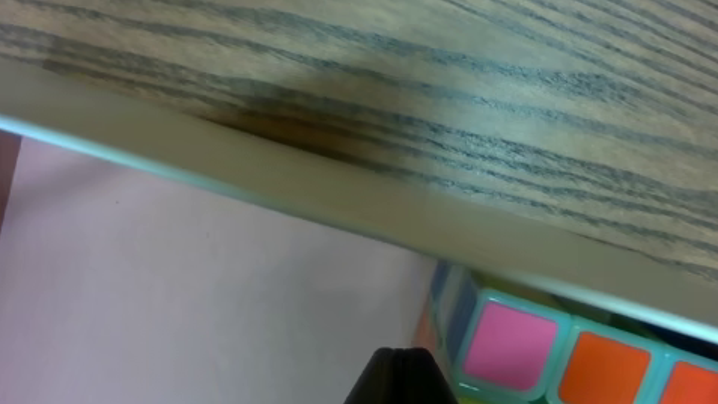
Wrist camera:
depth reading for point (x=709, y=44)	13.6 cm.
more remote of point (x=211, y=20) and point (x=464, y=392)	Point (x=211, y=20).
point (x=23, y=267) ↔ point (x=709, y=44) distance	21.9 cm.
distance from camera to point (x=9, y=275)	15.8 cm.
